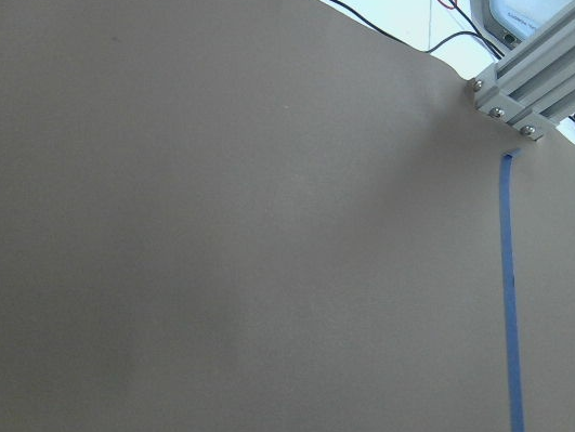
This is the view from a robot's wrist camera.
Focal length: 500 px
How far does the camera sit from the spot at column 470, row 86?

0.392 m.

i need the depth for the spot at column 378, row 349

0.263 m.

what is distance of the spot at column 514, row 310 to the camera

0.320 m.

Looking at this photo, what's the depth of the spot at column 184, row 251?

0.238 m.

